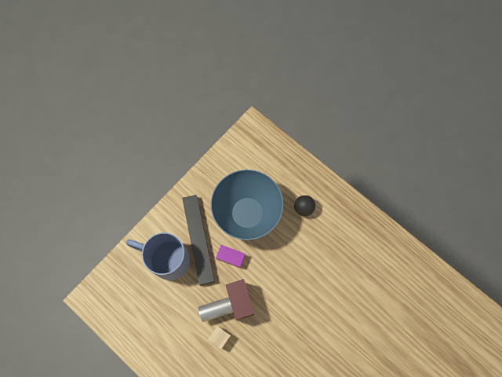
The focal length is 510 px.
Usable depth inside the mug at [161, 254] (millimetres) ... 76
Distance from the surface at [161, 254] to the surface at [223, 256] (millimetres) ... 119
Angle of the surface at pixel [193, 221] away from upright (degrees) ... 90
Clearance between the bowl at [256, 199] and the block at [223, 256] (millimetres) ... 27
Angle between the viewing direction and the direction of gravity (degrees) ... 17
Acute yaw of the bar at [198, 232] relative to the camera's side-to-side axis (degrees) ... 77
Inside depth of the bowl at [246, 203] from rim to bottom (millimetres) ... 64
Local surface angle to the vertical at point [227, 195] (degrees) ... 33
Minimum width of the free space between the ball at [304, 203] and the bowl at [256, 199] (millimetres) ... 36
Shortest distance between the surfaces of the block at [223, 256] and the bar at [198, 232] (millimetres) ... 11
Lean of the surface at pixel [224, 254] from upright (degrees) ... 89
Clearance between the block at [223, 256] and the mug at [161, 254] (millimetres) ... 49
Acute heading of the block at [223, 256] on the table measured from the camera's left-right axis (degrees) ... 21
